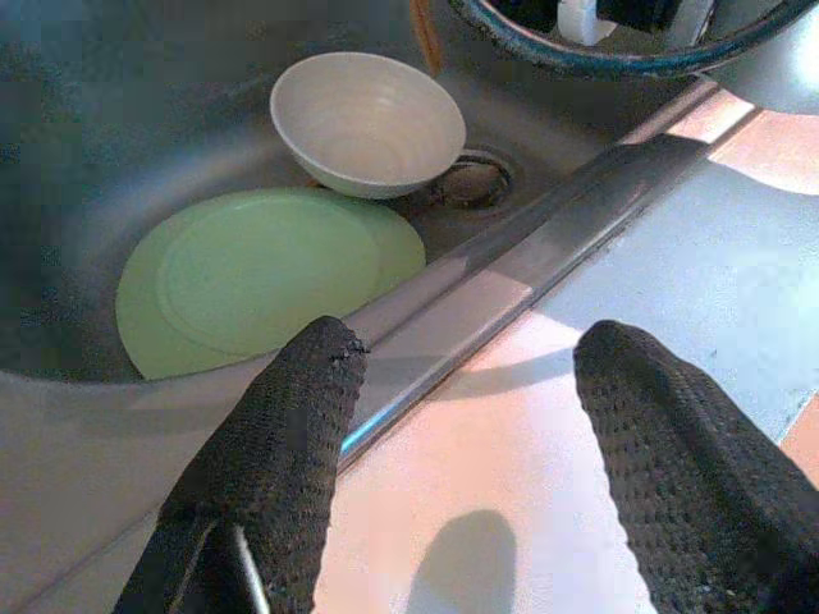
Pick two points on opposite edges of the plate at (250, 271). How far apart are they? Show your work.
Real span ~ 21.6 cm
Edge pixels: (116, 320), (401, 217)
Apparent span = sqrt((401 - 116)**2 + (320 - 217)**2) = 303 px
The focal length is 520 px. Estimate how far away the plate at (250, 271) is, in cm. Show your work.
Depth = focal length * real span / apparent span = 520 * 21.6 / 303 = 37.1 cm
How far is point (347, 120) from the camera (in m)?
0.428
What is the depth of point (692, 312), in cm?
15.9
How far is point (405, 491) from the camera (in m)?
0.127
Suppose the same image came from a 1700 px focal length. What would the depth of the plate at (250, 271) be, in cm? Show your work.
Depth = focal length * real span / apparent span = 1700 * 21.6 / 303 = 121.2 cm
